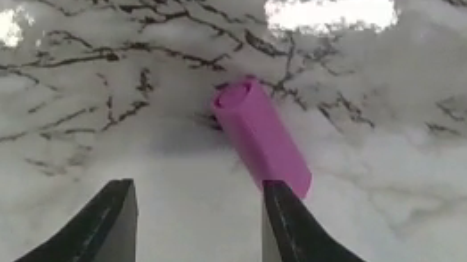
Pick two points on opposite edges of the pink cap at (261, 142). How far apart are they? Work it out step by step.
Real span ≈ 1.2 cm
Edges: (240, 156), (286, 128)
Apparent span = √((286 − 240)² + (156 − 128)²) = 54 px
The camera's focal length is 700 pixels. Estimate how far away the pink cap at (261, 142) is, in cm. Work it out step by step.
Depth = focal length × real span ÷ apparent span = 700 × 1.2 ÷ 54 = 15.6 cm
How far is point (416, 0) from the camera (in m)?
0.153
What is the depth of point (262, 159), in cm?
16.1
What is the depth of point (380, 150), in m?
0.171
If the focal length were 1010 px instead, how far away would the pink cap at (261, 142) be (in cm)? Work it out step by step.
Depth = focal length × real span ÷ apparent span = 1010 × 1.2 ÷ 54 = 22.4 cm
